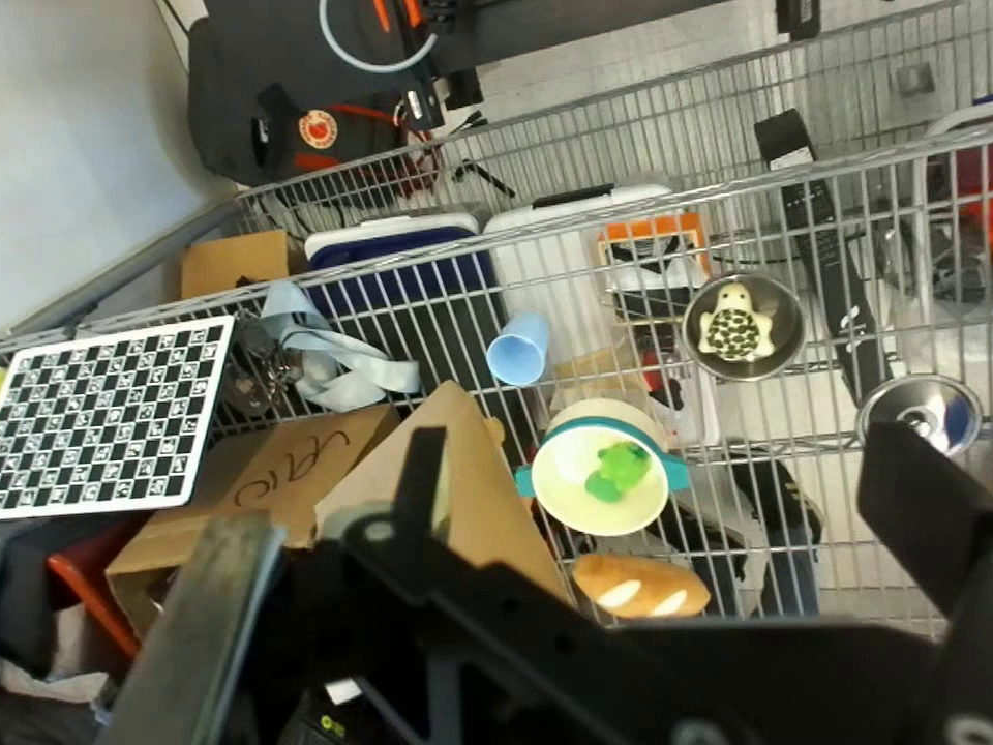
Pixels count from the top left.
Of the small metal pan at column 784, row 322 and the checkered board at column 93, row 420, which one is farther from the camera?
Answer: It's the checkered board.
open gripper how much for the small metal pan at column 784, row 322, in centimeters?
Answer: I'd say 9.3 cm.
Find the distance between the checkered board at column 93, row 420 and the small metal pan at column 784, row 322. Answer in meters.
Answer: Around 0.678 m.
